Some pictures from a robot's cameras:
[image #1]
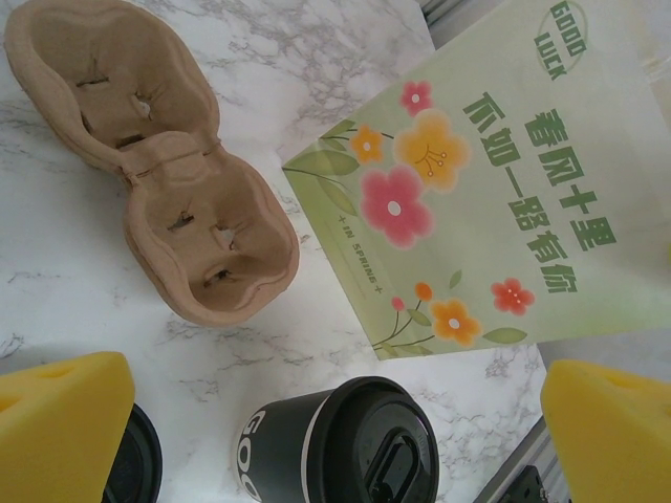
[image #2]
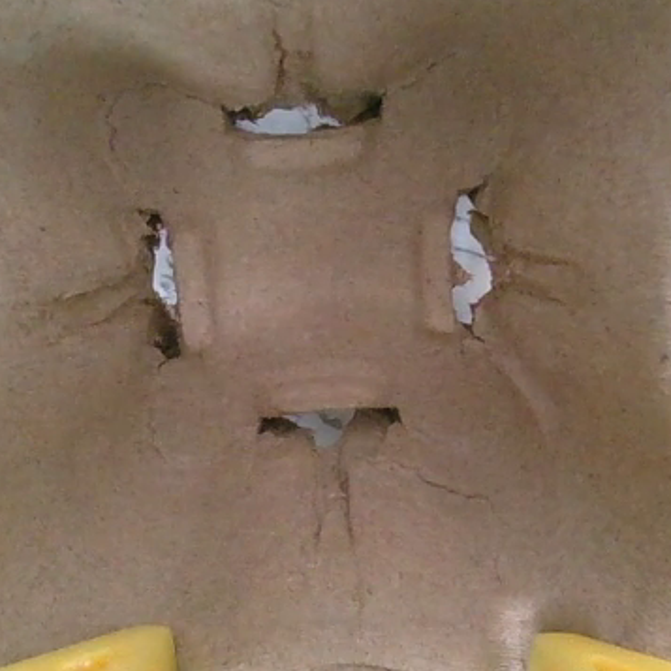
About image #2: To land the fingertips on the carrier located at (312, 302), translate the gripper 0.3 in left, 1.4 in up and 1.5 in forward.
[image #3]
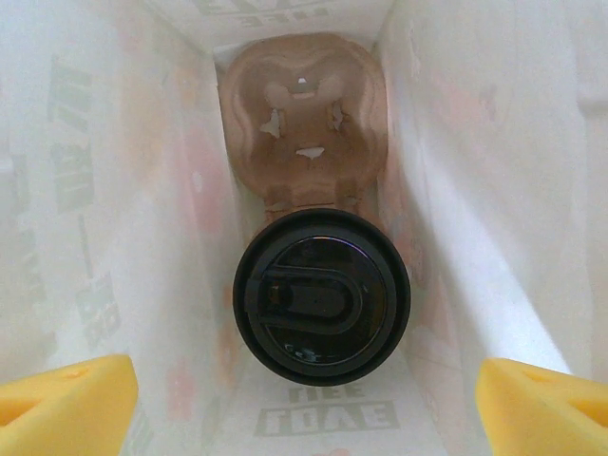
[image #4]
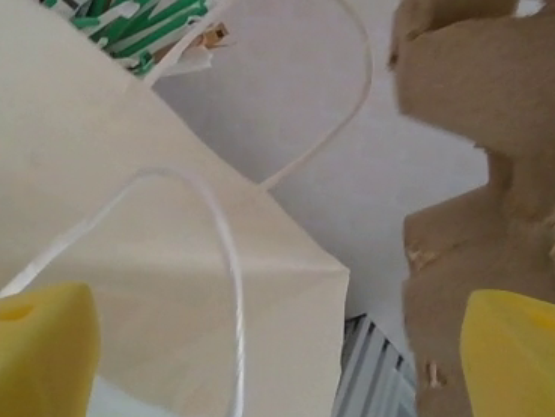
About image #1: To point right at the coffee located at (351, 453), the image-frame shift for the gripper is down.
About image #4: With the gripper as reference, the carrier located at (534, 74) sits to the right.
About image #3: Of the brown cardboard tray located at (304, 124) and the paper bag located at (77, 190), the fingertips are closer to the paper bag.
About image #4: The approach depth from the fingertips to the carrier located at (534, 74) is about 1.9 in.
